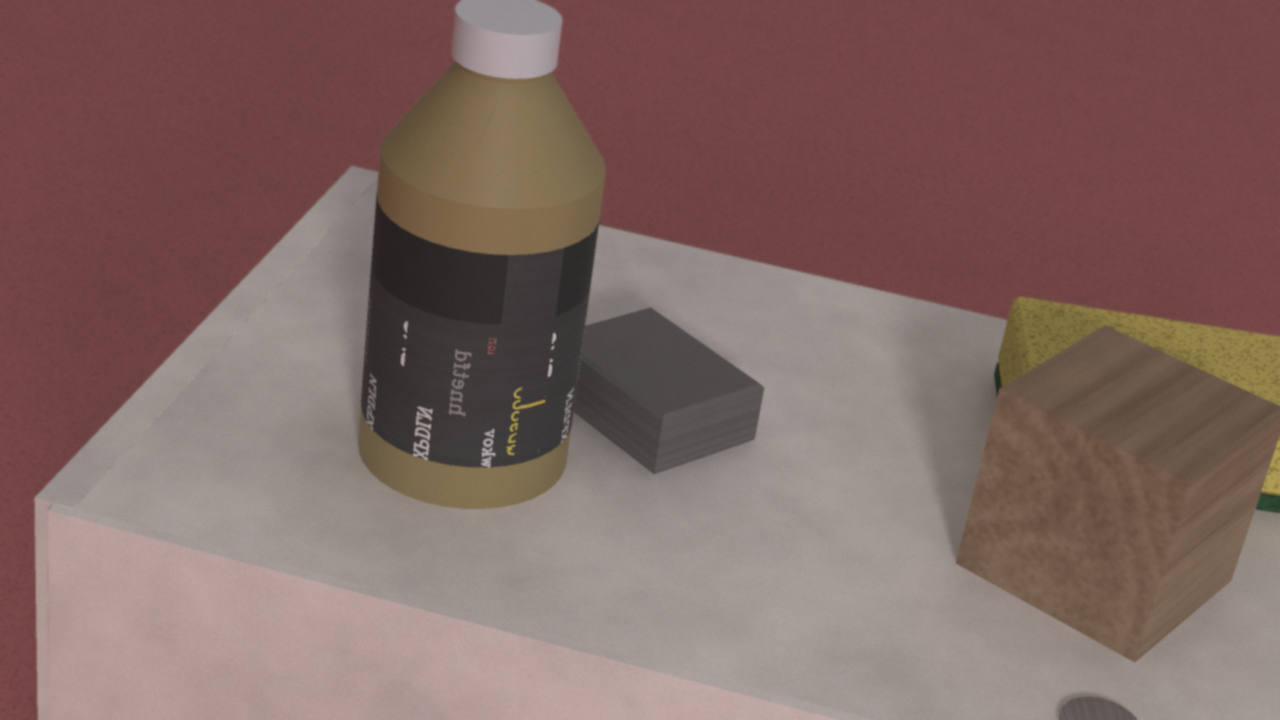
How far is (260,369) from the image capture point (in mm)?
688

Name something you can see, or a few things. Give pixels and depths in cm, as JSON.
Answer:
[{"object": "block", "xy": [662, 391], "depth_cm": 66.5}, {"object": "cube", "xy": [1118, 489], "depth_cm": 59.6}]

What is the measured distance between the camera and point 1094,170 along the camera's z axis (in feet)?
6.999

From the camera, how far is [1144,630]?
605mm

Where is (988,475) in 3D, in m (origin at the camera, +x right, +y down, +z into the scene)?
(0.103, 0.034, 0.624)

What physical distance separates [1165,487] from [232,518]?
0.873 ft

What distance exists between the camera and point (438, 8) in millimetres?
2282

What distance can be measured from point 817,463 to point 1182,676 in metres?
0.136

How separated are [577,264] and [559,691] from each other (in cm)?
12.2

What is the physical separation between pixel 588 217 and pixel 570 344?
0.042 m

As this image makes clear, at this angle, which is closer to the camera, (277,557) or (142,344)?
(277,557)

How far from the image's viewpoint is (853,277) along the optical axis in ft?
6.089

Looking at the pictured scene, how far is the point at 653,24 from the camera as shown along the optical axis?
2.325m

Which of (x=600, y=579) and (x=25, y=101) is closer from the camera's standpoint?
(x=600, y=579)

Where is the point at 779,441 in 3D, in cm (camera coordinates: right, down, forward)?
(4.6, 2.7, 69.1)

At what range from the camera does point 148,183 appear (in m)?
1.835

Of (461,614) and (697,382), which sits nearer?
(461,614)

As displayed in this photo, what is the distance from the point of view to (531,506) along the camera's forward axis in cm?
64.0
